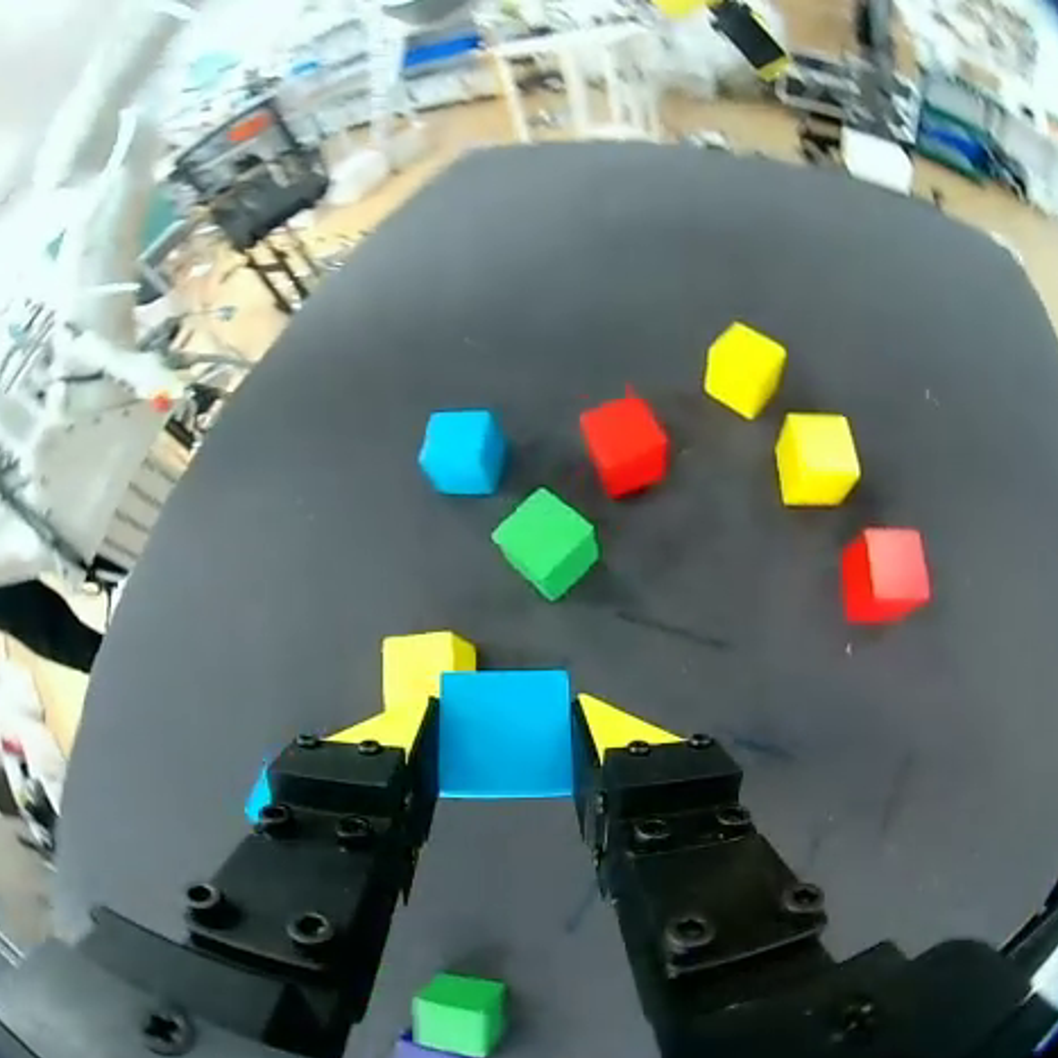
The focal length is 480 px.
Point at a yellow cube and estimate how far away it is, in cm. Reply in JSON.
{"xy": [816, 463], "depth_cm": 17.4}
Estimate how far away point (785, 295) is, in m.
0.254
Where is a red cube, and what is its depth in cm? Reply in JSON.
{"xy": [626, 440], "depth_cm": 20.0}
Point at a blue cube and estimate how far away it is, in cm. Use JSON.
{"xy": [465, 447], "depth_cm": 21.7}
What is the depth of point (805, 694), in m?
0.164
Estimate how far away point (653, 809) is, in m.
0.066
